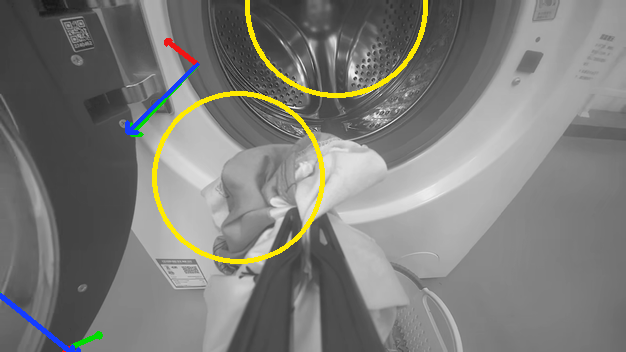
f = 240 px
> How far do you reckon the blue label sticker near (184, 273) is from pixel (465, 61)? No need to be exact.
approx. 51 centimetres
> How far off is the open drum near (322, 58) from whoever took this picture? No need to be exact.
approx. 52 centimetres
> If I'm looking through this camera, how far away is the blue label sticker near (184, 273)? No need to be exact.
approx. 42 centimetres
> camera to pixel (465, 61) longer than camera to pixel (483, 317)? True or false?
false
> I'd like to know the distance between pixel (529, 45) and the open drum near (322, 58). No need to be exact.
approx. 36 centimetres
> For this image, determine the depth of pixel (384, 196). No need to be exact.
approx. 36 centimetres
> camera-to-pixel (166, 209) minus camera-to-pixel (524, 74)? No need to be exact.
approx. 6 centimetres
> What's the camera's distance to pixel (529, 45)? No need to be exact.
approx. 24 centimetres
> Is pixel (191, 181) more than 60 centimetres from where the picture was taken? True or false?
false
